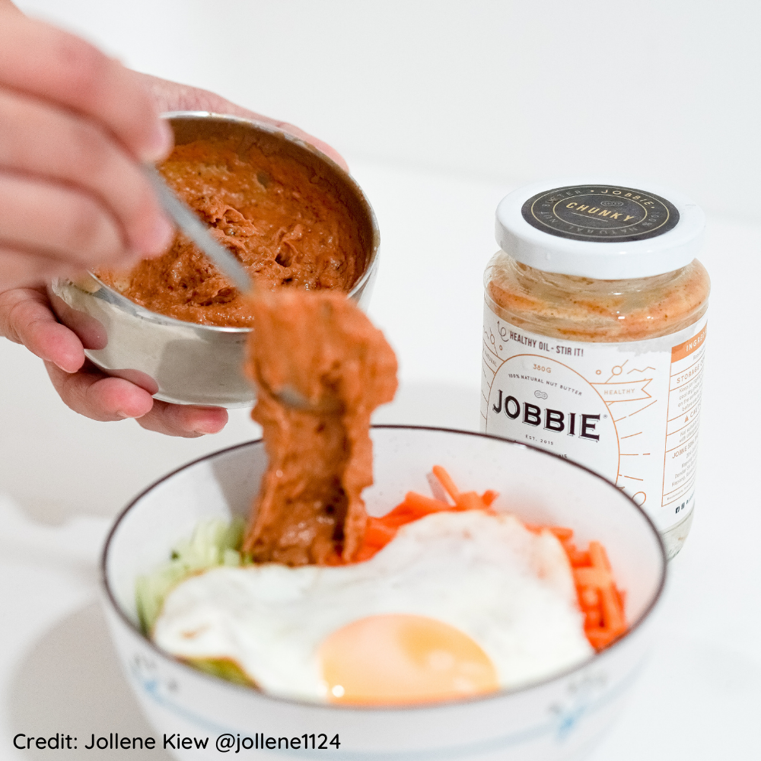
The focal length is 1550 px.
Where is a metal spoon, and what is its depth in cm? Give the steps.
Location: (231, 271)
Endpoints: (149, 166), (316, 412)
Size in pixels = √((316 − 149)² + (412 − 166)²) = 297 px
True size ≈ 8.7 cm
Distance from the camera = focal length × true size / size in pixels = 1550 × 8.7 / 297 = 45.4 cm
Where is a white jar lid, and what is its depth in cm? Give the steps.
Location: (600, 227)
Endpoints: (496, 222), (702, 231)
Size in pixels = √((702 − 496)² + (231 − 222)²) = 206 px
True size ≈ 6.7 cm
Distance from the camera = focal length × true size / size in pixels = 1550 × 6.7 / 206 = 50.4 cm
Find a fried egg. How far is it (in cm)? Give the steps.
Location: (393, 616)
Endpoints: (152, 635), (575, 601)
Size in pixels = √((575 − 152)² + (635 − 601)²) = 424 px
True size ≈ 12.3 cm
Distance from the camera = focal length × true size / size in pixels = 1550 × 12.3 / 424 = 45.0 cm
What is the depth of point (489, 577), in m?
0.468
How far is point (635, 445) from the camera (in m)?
0.509
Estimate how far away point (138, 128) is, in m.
0.398
